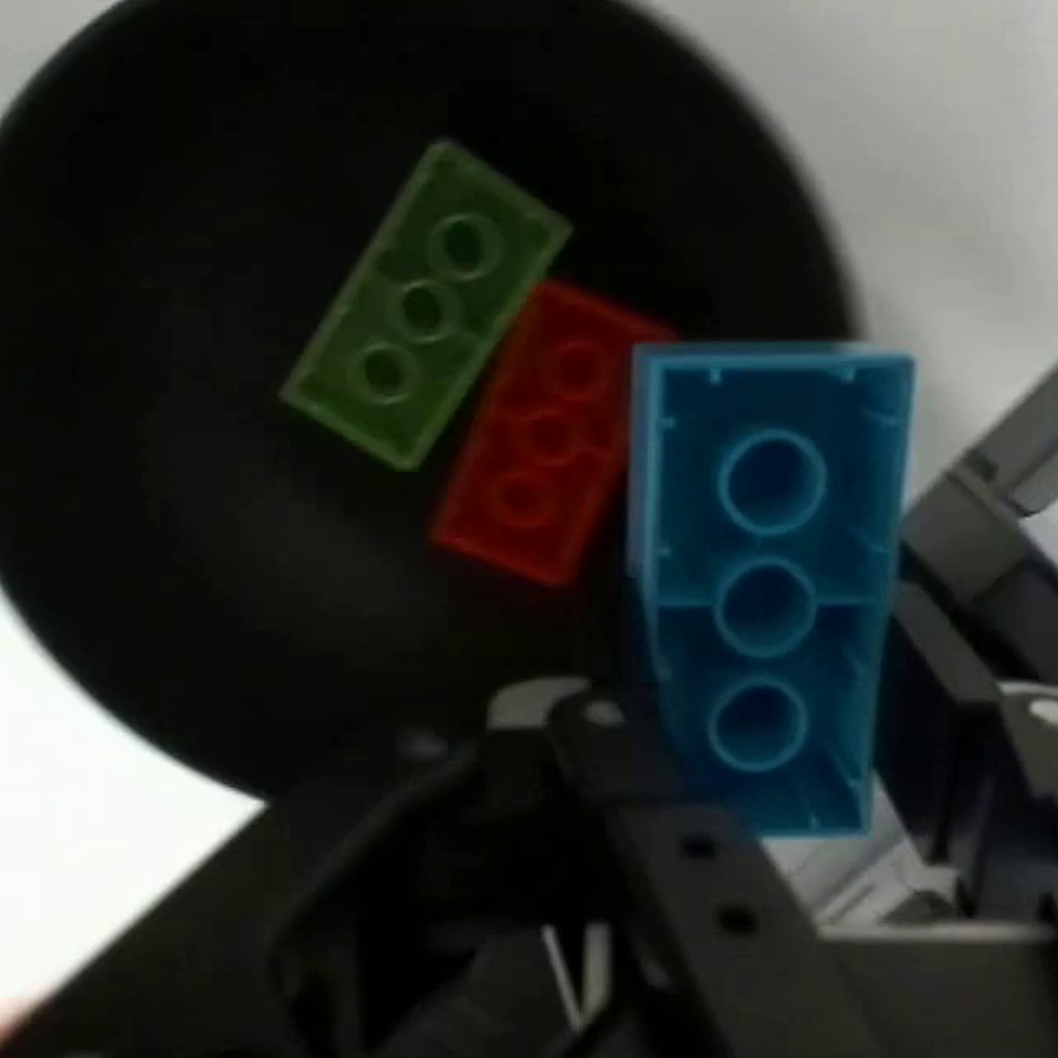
I want to know how far the green block at (427, 307) is from the camera. Report lengths in cm. Just the number.
25.6
I want to know how far the blue block at (765, 547) is from the camera. Report lengths in cm. Just the number.
15.6
I want to know how far the red block at (550, 435) is from the camera. Report lengths in cm. Just the number.
25.4
